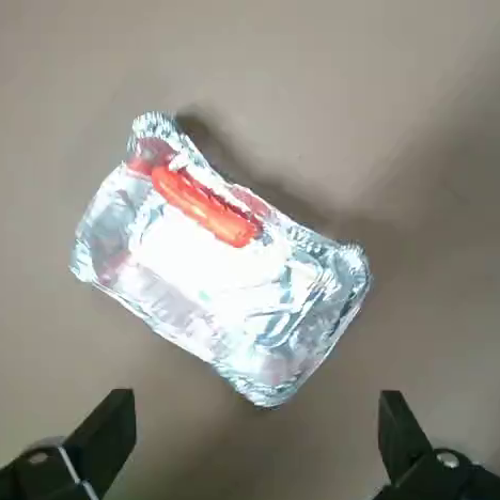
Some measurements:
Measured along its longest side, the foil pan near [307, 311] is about 23 cm.
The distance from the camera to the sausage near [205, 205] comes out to 34 cm.
